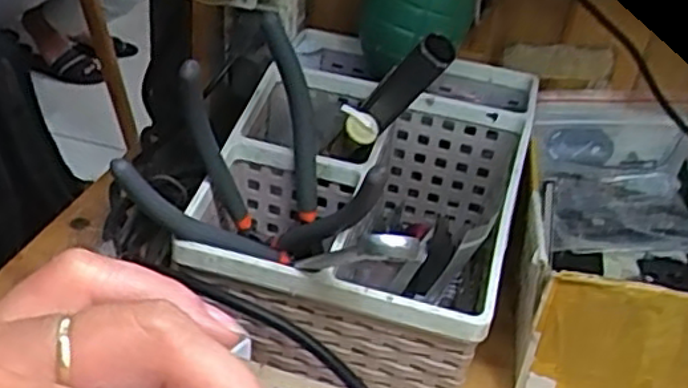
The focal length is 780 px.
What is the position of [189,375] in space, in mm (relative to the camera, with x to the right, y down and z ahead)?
(-31, 36, 155)

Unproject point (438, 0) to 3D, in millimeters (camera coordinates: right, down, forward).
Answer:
(48, -97, 389)

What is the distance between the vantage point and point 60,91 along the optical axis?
77.16 inches

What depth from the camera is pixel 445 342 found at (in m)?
0.34

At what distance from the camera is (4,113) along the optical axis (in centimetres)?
135.0

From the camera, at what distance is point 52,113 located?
1.91 m

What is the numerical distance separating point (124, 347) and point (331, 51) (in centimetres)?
34.9

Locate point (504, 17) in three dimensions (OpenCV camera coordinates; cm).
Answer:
(9.4, -10.4, 45.6)

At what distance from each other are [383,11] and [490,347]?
18.9 centimetres

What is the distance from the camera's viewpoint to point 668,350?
340mm

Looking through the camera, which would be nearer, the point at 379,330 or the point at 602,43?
the point at 379,330

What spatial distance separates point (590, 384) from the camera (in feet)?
1.19

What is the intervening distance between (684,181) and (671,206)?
2.8cm

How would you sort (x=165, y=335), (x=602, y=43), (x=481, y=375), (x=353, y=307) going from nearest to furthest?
(x=165, y=335), (x=353, y=307), (x=481, y=375), (x=602, y=43)

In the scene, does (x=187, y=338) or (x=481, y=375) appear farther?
(x=481, y=375)

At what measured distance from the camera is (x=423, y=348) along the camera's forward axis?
13.51 inches

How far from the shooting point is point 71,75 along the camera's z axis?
79.09 inches

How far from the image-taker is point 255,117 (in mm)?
423

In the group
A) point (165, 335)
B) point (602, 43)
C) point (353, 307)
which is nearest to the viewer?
point (165, 335)

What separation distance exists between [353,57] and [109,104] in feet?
4.77

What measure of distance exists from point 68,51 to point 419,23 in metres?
1.81

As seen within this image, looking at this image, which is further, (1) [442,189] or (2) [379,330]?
(1) [442,189]

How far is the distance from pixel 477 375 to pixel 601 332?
82mm
